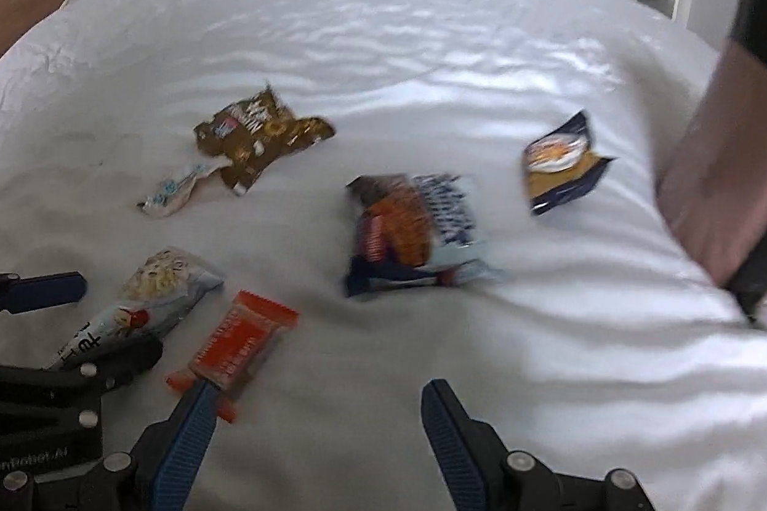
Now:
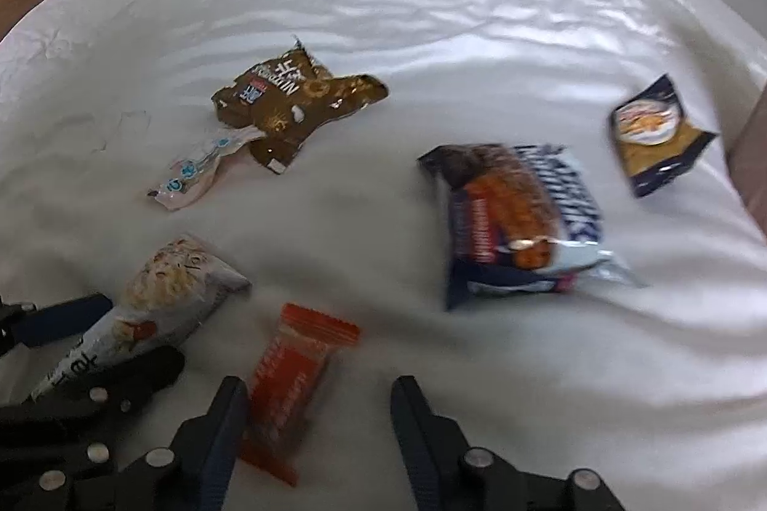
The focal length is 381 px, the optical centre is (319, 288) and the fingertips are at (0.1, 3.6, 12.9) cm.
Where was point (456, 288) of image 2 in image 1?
[354, 281]
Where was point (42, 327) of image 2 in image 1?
[26, 298]
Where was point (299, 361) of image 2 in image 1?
[250, 329]
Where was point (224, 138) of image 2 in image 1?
[200, 164]
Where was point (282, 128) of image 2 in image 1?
[246, 159]
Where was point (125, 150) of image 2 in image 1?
[119, 167]
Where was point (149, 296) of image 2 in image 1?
[143, 290]
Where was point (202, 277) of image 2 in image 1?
[185, 276]
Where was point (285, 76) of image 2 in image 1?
[253, 115]
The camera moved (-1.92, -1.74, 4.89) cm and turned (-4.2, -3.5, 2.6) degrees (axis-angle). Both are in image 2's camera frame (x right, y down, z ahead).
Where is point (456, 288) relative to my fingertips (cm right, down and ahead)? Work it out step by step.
Same point in image 1: (354, 281)
Lens distortion: too large to triangulate
Depth by eye ~ 11.9 cm
Right of the camera ~ 4.5 cm
Down from the camera ~ 0.0 cm
Offset = (right, down, depth) - fingertips = (4.5, 0.0, 11.9) - (0.1, 3.6, 12.9) = (4.4, -3.6, -1.0) cm
Would closing now pinch that exact spot? no
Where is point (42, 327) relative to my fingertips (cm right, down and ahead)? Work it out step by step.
Same point in image 1: (26, 298)
Lens distortion: large, but it mostly cancels out here
Without the rotation = (26, 298) rotated by (4.2, 3.5, -2.6) degrees = (62, 282)
Parallax in y = 282 - 327 = -45 px
Pixels from centre = 282 - 288 = -6 px
Depth = (focal length * move down - pixels from centre * move ahead) / parallax = (381 * (-1.74) - (-6) * 4.89) / (-45) = (-662.94 - (-29.34)) / (-45) = -633.6 / (-45) = 14.1 cm
Right of the camera ~ -12.8 cm
Down from the camera ~ 1.8 cm
Offset = (right, down, depth) - fingertips = (-12.8, 1.8, 14.1) - (0.1, 3.6, 12.9) = (-12.9, -1.8, 1.2) cm
Would closing now pinch that exact spot? no
